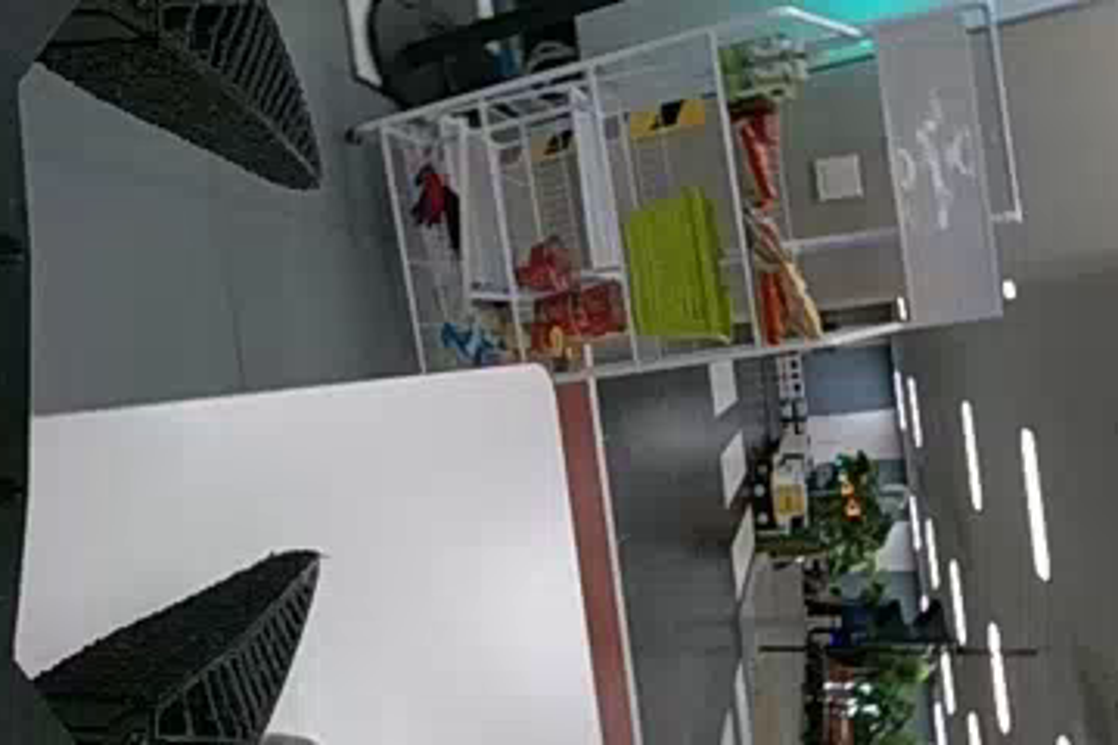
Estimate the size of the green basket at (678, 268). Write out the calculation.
True size ~ 32.4 cm
Opposite edges: (670, 198), (684, 340)
Size in the image = sqrt((684 - 670)**2 + (340 - 198)**2) = 143 px
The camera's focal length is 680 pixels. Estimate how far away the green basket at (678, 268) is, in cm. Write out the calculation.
Distance from the camera = focal length * true size / size in the image = 680 * 32.4 / 143 = 154.1 cm
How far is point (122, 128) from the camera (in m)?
1.096
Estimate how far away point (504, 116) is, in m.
1.710
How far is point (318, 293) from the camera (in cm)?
149.1
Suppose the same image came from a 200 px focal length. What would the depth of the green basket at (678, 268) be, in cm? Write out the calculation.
Distance from the camera = focal length * true size / size in the image = 200 * 32.4 / 143 = 45.3 cm
